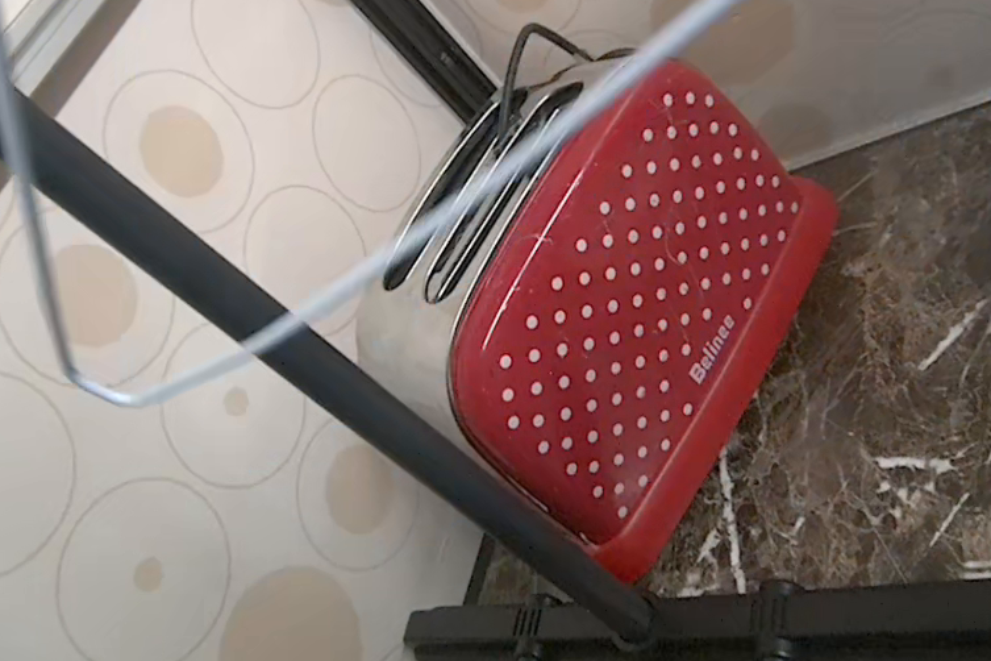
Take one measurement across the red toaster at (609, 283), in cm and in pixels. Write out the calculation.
Actual size ~ 19.4 cm
Endpoints: (500, 193), (748, 399)
Size in the image = sqrt((748 - 500)**2 + (399 - 193)**2) = 322 px
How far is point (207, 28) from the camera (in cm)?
61.9
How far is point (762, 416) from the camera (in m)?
0.541
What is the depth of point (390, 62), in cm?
73.3
